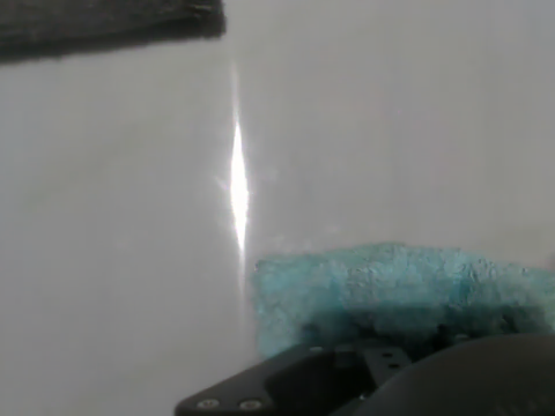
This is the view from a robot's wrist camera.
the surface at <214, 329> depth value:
22.9 cm
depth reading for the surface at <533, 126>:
23.6 cm
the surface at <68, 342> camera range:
22.9 cm
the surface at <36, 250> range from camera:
23.3 cm
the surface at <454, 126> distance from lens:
23.7 cm
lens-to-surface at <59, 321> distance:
23.0 cm
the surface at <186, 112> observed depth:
23.8 cm
